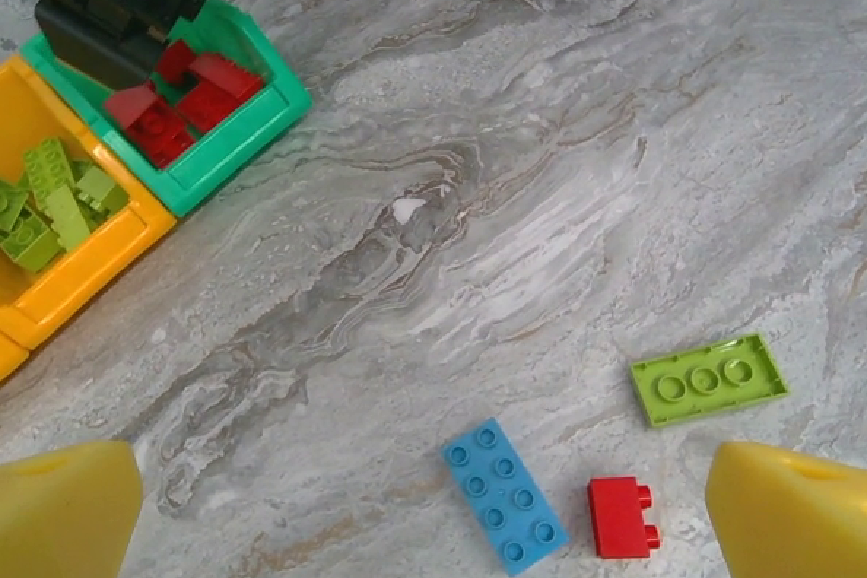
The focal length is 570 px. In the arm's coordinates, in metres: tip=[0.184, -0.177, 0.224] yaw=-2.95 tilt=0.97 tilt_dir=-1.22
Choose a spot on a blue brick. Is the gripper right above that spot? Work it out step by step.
Blue brick: at (517, 520)
Where the gripper would land: (516, 539)
Offset right in the picture ≈ 0.001 m
Offset up in the picture ≈ 0.008 m
Picture right, in the arm's axes = (cos(yaw), sin(yaw)) = (cos(-2.95), sin(-2.95)) = (-0.982, -0.190)
Picture up, in the arm's axes = (-sin(yaw), cos(yaw)) = (0.190, -0.982)
Move = offset right × picture right + offset up × picture up = 0.001 × (-0.982, -0.190) + 0.008 × (0.190, -0.982) = (0.001, -0.008) m
New position = tip + move = (0.184, -0.177) + (0.001, -0.008) = (0.185, -0.185) m
Length of the move = √(0.001² + (-0.008)²) = 0.008 m
Lined up (within 0.02 m)? 0.008 < 0.02, so yes
